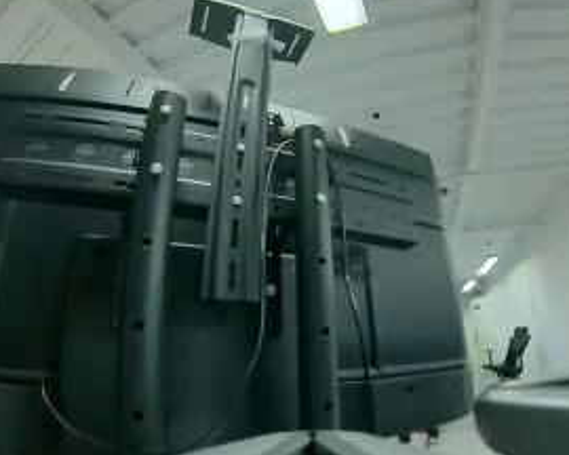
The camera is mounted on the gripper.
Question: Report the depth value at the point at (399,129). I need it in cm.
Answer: 255.9

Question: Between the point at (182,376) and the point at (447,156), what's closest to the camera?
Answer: point at (182,376)

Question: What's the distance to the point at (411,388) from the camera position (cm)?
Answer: 48.9

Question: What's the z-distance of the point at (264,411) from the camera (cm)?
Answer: 38.3

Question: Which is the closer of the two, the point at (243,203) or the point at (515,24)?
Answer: point at (243,203)

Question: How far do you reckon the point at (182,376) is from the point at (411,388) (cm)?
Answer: 39.1

